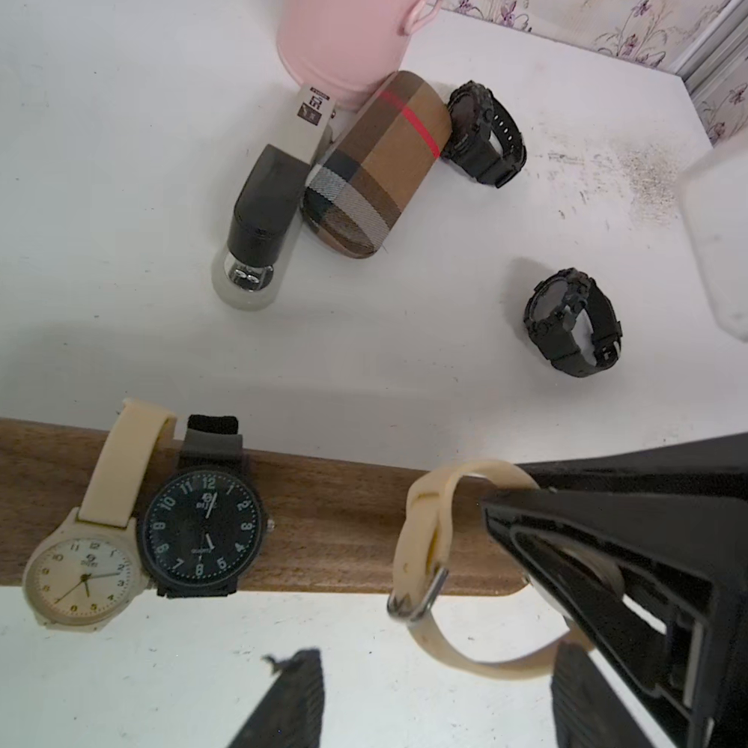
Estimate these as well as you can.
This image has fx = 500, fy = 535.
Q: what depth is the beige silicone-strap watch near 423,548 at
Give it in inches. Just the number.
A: 4.9
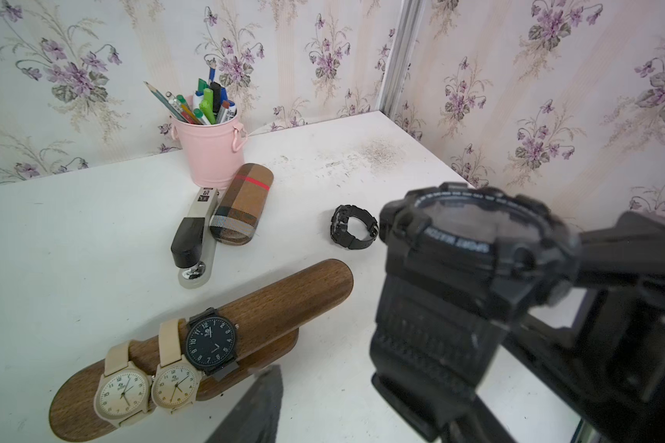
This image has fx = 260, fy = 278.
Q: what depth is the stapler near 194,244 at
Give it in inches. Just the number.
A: 12.5
